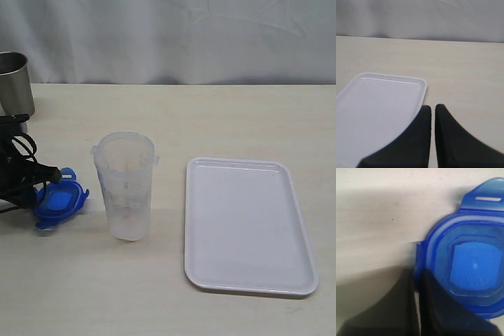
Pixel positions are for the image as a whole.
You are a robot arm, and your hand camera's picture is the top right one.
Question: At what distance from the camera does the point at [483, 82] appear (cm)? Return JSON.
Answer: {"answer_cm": 46.2}

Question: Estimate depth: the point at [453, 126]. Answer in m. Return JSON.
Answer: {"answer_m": 0.085}

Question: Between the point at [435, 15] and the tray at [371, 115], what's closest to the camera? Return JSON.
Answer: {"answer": "tray at [371, 115]"}

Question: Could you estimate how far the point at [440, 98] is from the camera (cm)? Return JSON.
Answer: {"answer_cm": 41.5}

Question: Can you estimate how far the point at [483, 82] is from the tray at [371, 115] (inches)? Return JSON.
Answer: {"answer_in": 11.6}

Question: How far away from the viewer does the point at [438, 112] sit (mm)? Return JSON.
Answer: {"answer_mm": 102}

